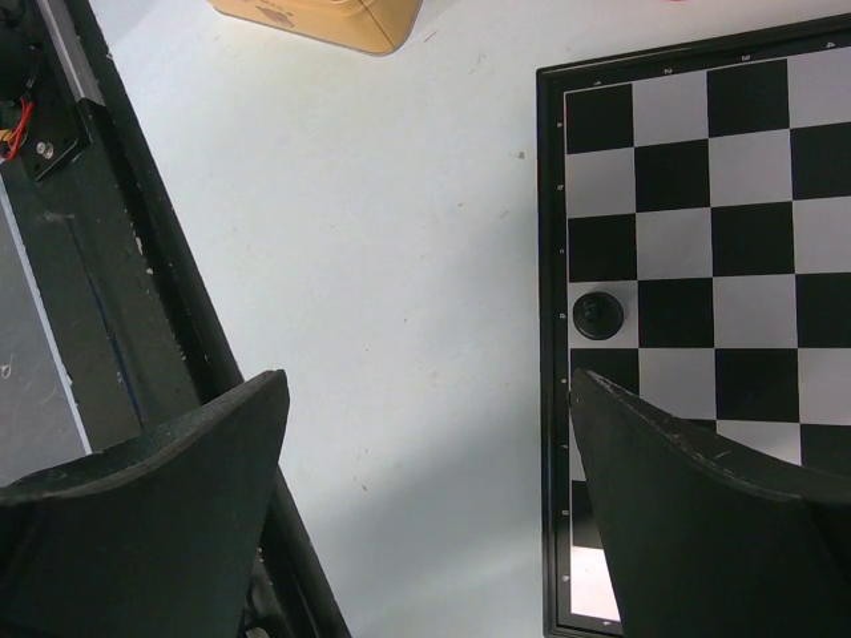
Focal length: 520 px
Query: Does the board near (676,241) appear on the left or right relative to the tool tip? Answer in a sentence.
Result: Aligning the TCP with the board near (676,241) requires a shift to the right.
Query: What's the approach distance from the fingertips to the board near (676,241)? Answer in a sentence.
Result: The along-axis distance from the fingertips to the board near (676,241) works out to 4.6 inches.
